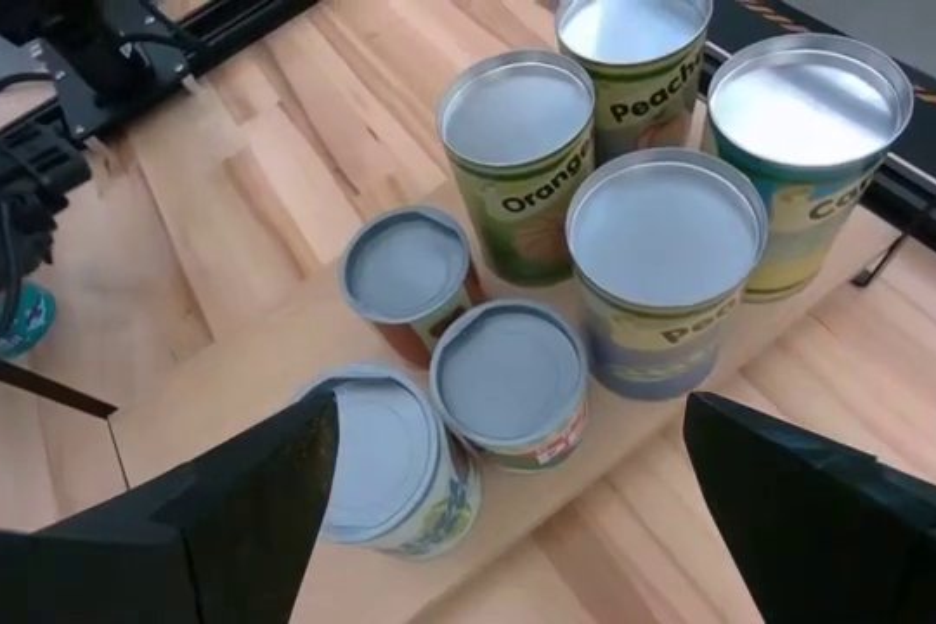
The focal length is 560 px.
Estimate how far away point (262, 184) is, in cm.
46.5
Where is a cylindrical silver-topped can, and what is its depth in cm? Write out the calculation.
Location: (812, 97)
Opposite edges: (709, 112), (857, 202)
Size in the image = √((857 - 709)² + (202 - 112)²) = 173 px
Physical size ≈ 6.8 cm
Depth = focal length × physical size / size in the image = 560 × 6.8 / 173 = 22.0 cm
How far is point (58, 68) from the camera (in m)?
0.59
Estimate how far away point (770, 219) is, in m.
0.22
